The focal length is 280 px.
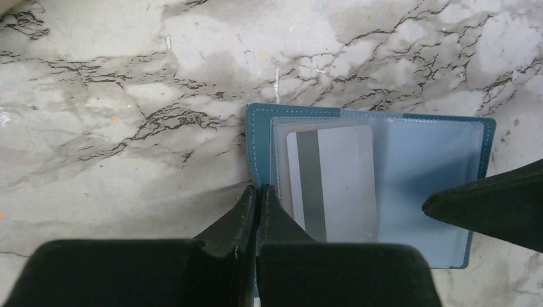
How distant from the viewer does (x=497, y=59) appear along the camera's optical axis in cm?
20.5

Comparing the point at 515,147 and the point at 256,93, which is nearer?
the point at 256,93

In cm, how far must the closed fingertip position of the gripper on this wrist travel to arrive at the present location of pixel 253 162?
1.6

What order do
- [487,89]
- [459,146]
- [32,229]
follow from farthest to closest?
[487,89] > [459,146] > [32,229]

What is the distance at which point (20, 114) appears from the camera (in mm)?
120

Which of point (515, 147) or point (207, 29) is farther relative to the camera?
point (515, 147)

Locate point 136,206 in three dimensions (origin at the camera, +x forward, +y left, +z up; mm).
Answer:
(139, 70, -25)

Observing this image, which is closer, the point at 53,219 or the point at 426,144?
the point at 53,219

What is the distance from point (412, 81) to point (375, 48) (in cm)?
3.6

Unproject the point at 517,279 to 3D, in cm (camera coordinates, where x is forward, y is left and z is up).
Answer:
(24.9, -22.0, -11.1)

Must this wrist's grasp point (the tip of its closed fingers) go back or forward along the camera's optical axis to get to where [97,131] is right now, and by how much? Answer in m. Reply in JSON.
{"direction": "back", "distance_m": 0.020}

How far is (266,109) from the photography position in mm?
151

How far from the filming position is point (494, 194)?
0.128 m

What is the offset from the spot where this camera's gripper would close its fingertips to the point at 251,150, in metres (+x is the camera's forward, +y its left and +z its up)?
(0.000, 0.005, 0.022)

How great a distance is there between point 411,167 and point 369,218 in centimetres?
4.1

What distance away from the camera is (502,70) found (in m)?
0.208

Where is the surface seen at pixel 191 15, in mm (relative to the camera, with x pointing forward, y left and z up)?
(136, 41, 70)

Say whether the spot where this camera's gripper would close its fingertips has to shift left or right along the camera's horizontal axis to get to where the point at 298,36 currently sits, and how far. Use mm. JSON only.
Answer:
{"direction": "right", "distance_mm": 21}

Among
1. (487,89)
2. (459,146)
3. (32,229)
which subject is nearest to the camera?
(32,229)

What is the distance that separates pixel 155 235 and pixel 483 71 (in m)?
0.246

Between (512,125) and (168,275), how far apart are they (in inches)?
10.99

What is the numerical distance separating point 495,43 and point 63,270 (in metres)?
0.270

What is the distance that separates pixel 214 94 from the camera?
0.473ft

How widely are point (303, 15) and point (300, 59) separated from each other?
2.4cm

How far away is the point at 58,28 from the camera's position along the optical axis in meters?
0.120

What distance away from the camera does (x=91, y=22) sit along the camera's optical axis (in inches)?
4.85

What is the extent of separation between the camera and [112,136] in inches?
5.19
